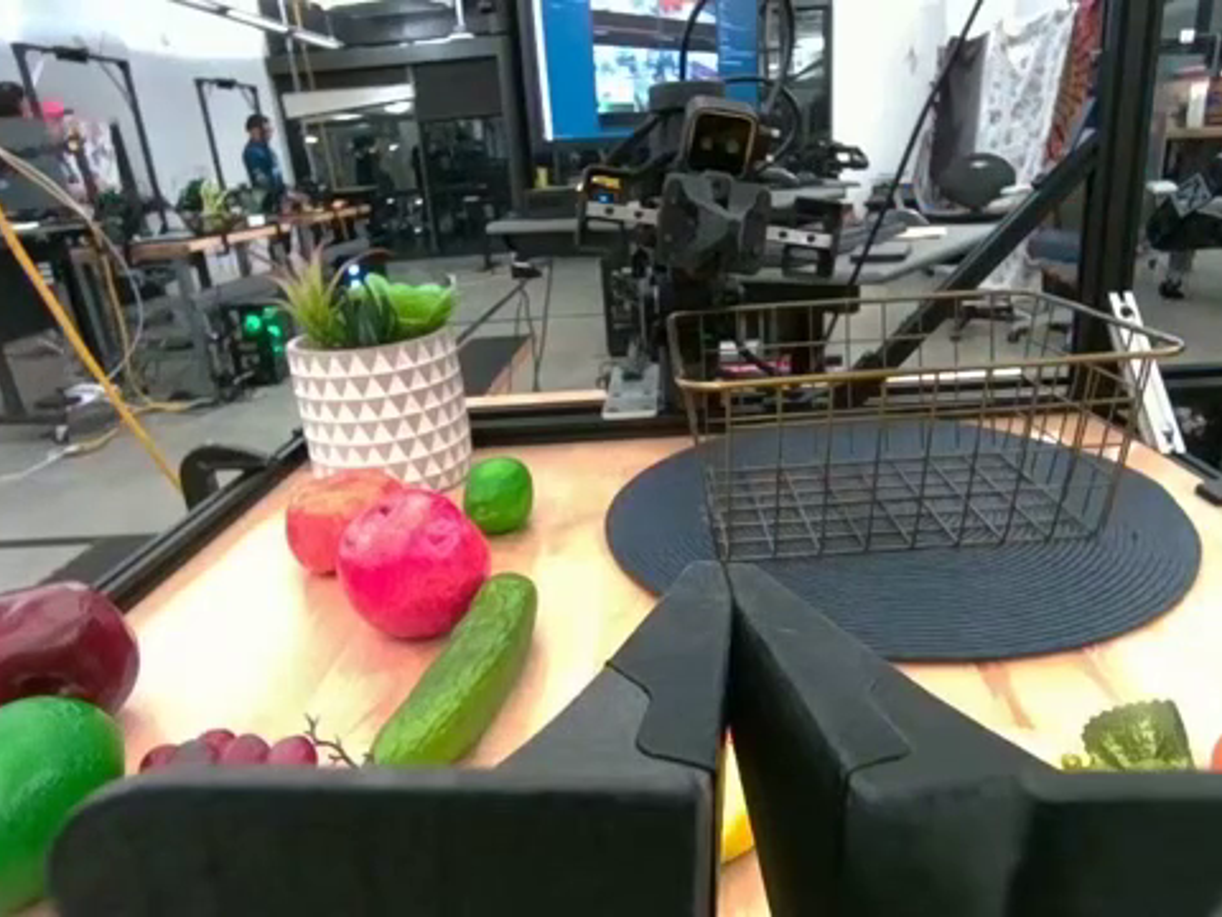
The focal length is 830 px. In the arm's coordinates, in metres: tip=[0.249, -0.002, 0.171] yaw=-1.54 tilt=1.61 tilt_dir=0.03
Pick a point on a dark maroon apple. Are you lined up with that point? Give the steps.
Dark maroon apple: pixel (42, 640)
Going straight down, the gripper lands: below the picture
Gap right in the picture ~ -0.286 m
Gap up in the picture ~ 0.224 m
Picture right, in the arm's axes = (cos(yaw), sin(yaw)) = (cos(-1.54), sin(-1.54)) = (0.031, -1.000)
Picture up, in the arm's axes = (-sin(yaw), cos(yaw)) = (1.000, 0.031)
Move = gap right * picture right + gap up * picture up = -0.286 * (0.031, -1.000) + 0.224 * (1.000, 0.031) = (0.215, 0.293) m
Goal = tip + move = (0.249, -0.002) + (0.215, 0.293) = (0.464, 0.291) m
Length of the move = sqrt(0.215**2 + 0.293**2) = 0.363 m
Lined up (within 0.02 m)? 0.363 >= 0.02, so no
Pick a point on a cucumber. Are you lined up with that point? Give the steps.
Cucumber: pixel (434, 729)
Going straight down, the gripper lands: below the picture
Gap right in the picture ~ -0.105 m
Gap up in the picture ~ 0.187 m
Picture right, in the arm's axes = (cos(yaw), sin(yaw)) = (cos(-1.54), sin(-1.54)) = (0.031, -1.000)
Picture up, in the arm's axes = (-sin(yaw), cos(yaw)) = (1.000, 0.031)
Move = gap right * picture right + gap up * picture up = -0.105 * (0.031, -1.000) + 0.187 * (1.000, 0.031) = (0.184, 0.111) m
Goal = tip + move = (0.249, -0.002) + (0.184, 0.111) = (0.433, 0.109) m
Length of the move = sqrt(0.184**2 + 0.111**2) = 0.215 m
Lined up (within 0.02 m)? 0.215 >= 0.02, so no
